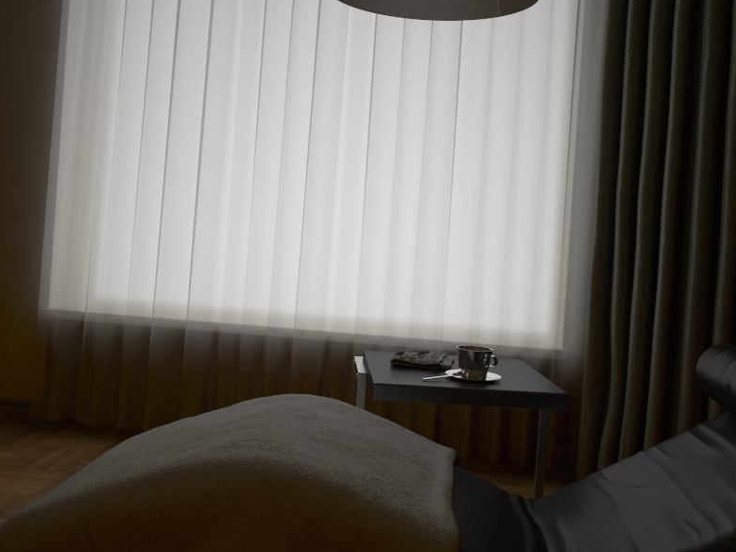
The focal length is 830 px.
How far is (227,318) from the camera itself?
10.7 feet

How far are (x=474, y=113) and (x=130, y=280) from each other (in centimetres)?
149

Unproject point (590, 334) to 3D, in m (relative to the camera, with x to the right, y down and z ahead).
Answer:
(0.80, 0.21, 3.05)

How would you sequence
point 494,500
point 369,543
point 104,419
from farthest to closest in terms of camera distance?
point 104,419, point 494,500, point 369,543

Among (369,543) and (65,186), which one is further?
(65,186)

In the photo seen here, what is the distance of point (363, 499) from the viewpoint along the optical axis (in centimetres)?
142

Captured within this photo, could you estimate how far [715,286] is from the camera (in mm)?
2734

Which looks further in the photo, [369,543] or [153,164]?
[153,164]

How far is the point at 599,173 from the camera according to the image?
300cm

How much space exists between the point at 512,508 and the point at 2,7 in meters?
2.90

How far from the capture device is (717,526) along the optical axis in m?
1.41

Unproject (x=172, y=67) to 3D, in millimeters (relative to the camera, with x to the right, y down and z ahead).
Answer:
(-768, -817, 3218)

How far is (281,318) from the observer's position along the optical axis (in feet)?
10.7

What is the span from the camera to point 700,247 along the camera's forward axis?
2692 mm

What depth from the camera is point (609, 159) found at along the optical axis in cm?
299

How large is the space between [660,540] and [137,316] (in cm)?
235

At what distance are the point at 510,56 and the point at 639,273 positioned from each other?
95cm

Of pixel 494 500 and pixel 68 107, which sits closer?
pixel 494 500

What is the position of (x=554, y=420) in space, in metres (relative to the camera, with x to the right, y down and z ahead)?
(0.69, 0.53, 3.16)

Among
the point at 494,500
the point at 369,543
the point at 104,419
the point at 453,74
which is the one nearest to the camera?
the point at 369,543

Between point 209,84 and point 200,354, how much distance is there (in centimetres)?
106

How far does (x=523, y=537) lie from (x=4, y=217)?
2.65 m

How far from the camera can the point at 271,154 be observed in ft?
10.6
